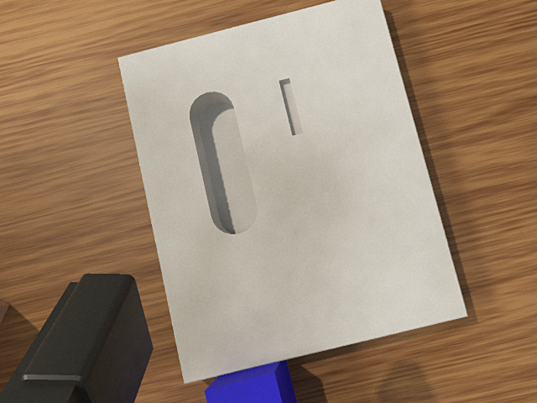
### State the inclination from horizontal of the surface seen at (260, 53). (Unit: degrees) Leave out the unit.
0

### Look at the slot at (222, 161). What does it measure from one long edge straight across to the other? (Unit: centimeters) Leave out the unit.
2

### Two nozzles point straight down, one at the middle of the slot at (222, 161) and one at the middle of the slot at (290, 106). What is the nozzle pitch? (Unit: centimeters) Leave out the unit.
4

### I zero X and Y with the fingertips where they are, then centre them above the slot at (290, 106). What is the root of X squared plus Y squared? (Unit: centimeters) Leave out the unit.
9

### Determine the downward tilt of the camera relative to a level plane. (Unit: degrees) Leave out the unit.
80

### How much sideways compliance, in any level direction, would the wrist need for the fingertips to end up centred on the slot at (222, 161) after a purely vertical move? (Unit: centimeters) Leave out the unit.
8

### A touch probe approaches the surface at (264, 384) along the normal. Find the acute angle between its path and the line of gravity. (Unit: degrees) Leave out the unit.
0

